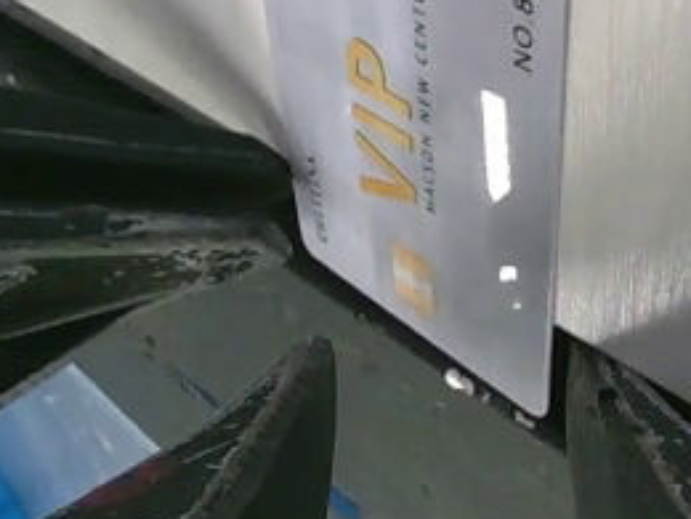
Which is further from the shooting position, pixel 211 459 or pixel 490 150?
pixel 490 150

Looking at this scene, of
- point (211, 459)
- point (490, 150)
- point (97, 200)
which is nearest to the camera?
point (211, 459)

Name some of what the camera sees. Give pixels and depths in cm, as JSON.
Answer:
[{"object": "card", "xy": [415, 129], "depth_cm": 13.4}]

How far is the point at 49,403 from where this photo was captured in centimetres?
41.8

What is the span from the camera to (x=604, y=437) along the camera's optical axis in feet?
0.349

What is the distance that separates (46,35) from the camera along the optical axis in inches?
9.28

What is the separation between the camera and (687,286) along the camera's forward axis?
11.0 cm

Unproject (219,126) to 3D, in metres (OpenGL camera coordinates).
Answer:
(-0.021, 0.023, -0.183)

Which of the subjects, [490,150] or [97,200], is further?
[97,200]

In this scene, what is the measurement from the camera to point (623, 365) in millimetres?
125

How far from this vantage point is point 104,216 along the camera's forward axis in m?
0.151

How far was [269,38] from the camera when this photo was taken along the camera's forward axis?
0.152 m

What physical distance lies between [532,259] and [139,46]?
3.67 inches

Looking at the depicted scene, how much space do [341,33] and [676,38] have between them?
0.178 feet

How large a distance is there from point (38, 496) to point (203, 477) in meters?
0.533

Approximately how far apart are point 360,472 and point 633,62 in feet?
0.434

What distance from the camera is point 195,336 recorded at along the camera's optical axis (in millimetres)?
243

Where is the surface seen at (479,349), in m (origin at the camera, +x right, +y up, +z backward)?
(0.020, -0.013, -0.152)
